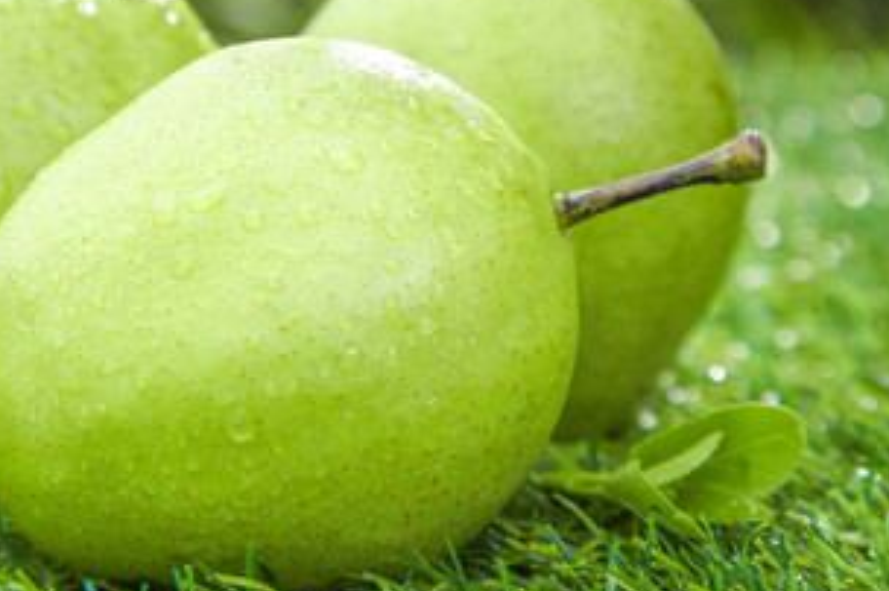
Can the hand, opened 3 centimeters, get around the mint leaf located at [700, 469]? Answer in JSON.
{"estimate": true}

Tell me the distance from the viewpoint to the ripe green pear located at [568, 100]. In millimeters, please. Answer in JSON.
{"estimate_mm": 340}

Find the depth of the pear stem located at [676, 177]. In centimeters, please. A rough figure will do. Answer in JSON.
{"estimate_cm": 31}

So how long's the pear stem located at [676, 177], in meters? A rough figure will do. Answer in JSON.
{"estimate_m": 0.03}

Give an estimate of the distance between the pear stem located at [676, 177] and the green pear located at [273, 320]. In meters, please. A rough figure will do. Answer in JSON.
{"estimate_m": 0.06}

